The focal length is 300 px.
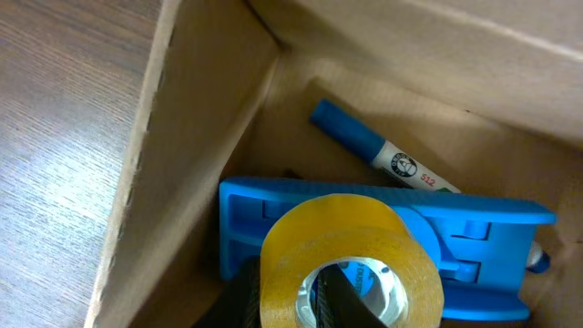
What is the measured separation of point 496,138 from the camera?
14.8 centimetres

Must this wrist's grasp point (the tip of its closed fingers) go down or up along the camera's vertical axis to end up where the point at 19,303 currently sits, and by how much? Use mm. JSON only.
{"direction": "down", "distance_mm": 71}

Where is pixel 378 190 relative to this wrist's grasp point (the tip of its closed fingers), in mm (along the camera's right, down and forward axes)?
(39, -22, 37)

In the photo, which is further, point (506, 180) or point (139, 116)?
point (506, 180)

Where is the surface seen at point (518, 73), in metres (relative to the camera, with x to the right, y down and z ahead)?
(0.058, -0.024, 0.075)

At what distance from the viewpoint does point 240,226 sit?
13.8cm

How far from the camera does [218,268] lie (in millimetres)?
163

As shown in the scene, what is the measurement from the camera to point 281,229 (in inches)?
3.33

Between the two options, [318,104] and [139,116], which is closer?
[139,116]

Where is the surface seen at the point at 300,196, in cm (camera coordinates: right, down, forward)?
(0.3, 1.4, 12.8)

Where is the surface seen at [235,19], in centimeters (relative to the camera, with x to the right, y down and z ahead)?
(-1.8, -4.7, 9.4)

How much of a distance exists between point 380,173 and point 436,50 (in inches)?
3.36

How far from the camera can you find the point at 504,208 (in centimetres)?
12.1

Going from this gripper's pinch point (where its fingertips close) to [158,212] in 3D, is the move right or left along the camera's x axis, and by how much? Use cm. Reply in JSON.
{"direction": "left", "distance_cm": 4.1}

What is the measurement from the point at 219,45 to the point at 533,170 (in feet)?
0.527

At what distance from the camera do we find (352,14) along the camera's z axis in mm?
77

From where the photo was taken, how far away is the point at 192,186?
4.46 inches

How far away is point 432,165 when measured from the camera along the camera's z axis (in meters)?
0.156

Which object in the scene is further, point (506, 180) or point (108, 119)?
point (108, 119)

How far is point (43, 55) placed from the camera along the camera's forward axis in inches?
7.15

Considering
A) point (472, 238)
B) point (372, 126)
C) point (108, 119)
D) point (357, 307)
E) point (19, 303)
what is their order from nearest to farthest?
point (357, 307) → point (472, 238) → point (372, 126) → point (108, 119) → point (19, 303)

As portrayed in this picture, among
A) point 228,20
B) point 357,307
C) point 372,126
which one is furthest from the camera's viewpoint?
point 372,126

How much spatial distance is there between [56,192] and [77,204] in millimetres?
17

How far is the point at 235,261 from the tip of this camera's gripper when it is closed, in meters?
0.058

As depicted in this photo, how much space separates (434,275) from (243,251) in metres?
0.088

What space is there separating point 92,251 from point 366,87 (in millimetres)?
209
